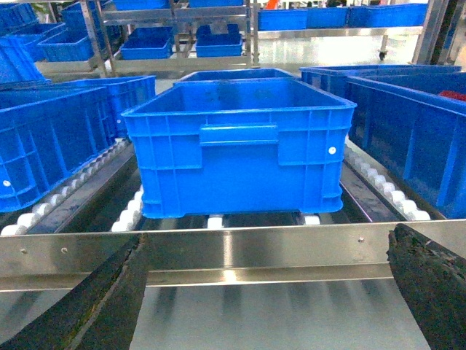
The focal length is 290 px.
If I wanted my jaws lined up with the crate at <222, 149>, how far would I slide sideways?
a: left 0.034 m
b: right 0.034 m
a
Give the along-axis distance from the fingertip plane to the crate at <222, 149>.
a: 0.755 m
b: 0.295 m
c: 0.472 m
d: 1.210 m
b
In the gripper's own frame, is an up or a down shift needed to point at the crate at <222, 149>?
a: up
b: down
b
